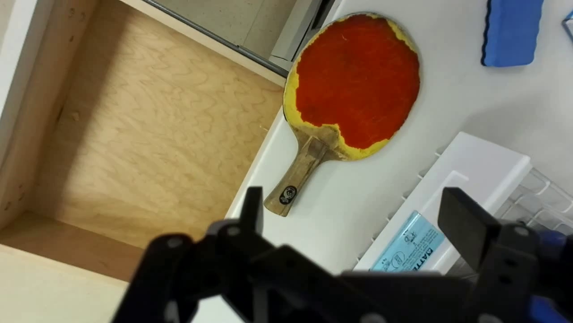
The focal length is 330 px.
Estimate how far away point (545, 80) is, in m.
0.435
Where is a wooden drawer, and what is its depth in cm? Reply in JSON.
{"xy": [150, 106], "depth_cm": 51.2}
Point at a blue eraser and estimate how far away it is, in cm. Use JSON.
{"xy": [514, 15], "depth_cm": 38.1}
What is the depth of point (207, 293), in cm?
11.3
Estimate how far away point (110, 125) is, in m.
0.512
